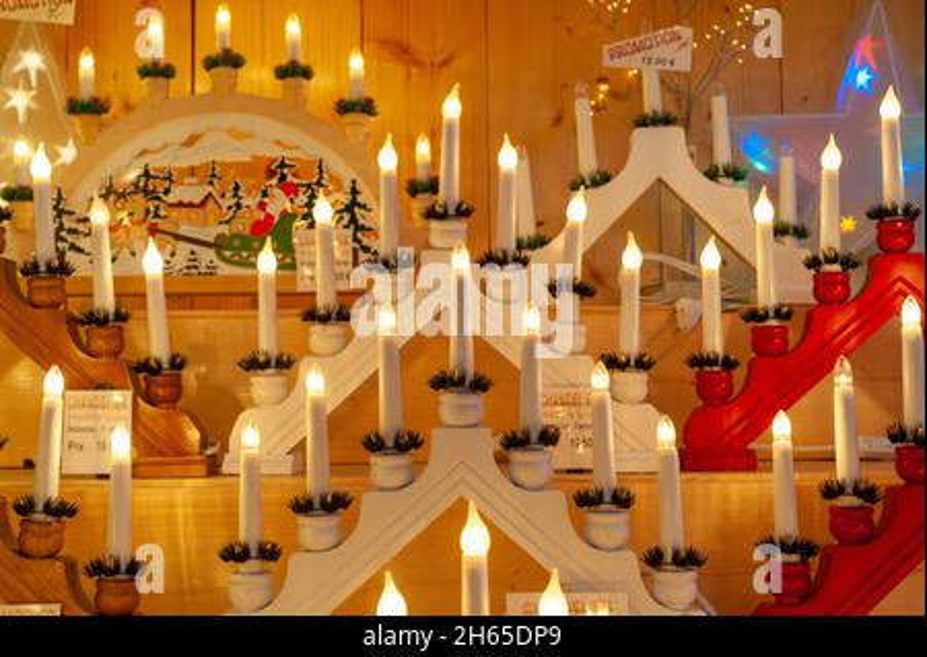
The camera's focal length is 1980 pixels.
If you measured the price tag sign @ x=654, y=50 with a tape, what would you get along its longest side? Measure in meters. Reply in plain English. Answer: The maximum extent of the price tag sign @ x=654, y=50 is roughly 0.09 metres.
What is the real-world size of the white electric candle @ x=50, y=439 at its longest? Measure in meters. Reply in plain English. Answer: The estimated length of the white electric candle @ x=50, y=439 is 0.11 metres.
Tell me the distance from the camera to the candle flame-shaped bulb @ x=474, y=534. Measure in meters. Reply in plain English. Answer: Measured from the camera, the candle flame-shaped bulb @ x=474, y=534 is 1.38 metres away.
